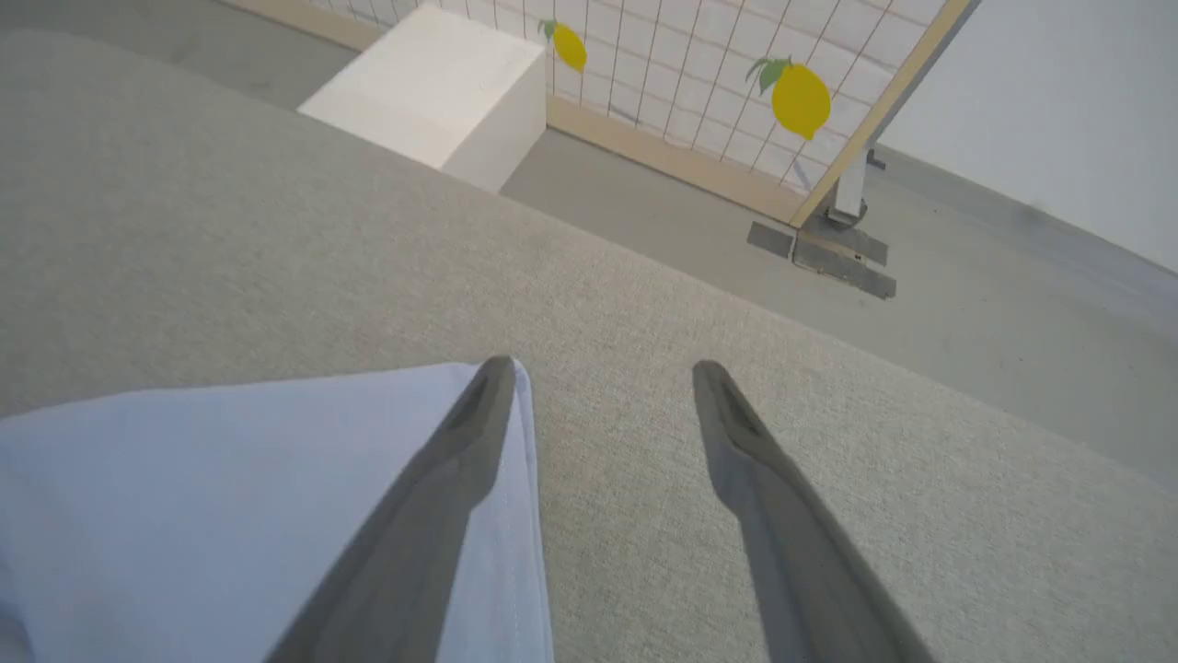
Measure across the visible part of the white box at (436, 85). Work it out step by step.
Real span ≈ 28.9 cm
Endpoints: (362, 54), (544, 131)
Apparent span = √((544 − 362)² + (131 − 54)²) = 198 px
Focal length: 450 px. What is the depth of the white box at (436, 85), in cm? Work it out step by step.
Depth = focal length × real span ÷ apparent span = 450 × 28.9 ÷ 198 = 65.7 cm
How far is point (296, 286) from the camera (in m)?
0.22
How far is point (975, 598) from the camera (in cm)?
19.7
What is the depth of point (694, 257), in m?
0.72
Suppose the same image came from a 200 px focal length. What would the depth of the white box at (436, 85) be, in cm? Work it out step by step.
Depth = focal length × real span ÷ apparent span = 200 × 28.9 ÷ 198 = 29.2 cm
